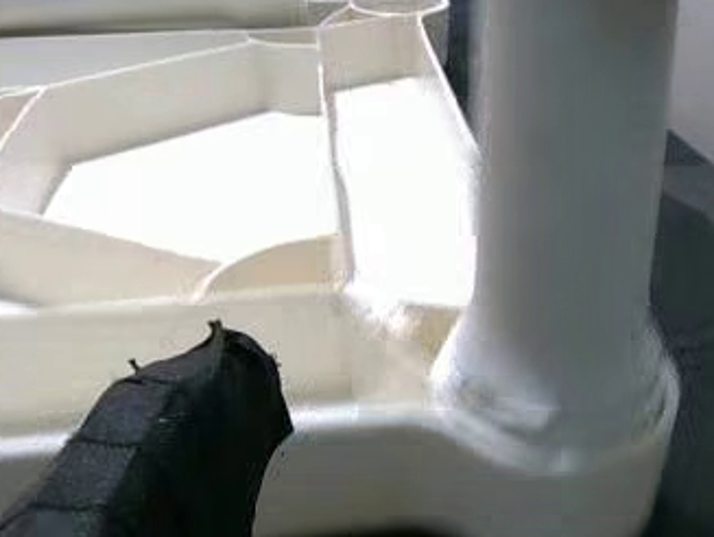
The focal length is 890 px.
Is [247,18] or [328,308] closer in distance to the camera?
[328,308]

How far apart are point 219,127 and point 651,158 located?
284mm

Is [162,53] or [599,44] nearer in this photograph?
[599,44]

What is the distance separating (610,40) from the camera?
136 millimetres

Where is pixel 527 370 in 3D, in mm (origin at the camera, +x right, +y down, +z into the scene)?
(35, 21, 180)

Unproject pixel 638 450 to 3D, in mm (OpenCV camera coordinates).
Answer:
(60, 39, 184)

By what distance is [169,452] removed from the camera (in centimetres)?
7.8

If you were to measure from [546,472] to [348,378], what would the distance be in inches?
2.47

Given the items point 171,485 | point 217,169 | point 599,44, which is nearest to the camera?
point 171,485

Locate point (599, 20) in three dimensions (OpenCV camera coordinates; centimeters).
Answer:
(3.7, -3.8, 13.4)

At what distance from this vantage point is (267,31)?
0.44 m

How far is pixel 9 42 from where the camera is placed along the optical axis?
16.96 inches

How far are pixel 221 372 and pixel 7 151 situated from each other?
26.6 cm

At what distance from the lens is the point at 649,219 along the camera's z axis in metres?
0.16

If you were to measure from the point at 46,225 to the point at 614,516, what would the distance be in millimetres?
176

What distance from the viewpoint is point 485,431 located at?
0.19m

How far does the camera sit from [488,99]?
0.15 meters

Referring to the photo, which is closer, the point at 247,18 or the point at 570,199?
the point at 570,199

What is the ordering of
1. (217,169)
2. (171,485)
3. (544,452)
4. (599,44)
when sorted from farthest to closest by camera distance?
1. (217,169)
2. (544,452)
3. (599,44)
4. (171,485)

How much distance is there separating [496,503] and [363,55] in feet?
0.99

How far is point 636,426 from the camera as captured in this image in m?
0.18

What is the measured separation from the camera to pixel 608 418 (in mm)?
181

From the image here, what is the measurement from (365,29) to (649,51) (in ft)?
1.05
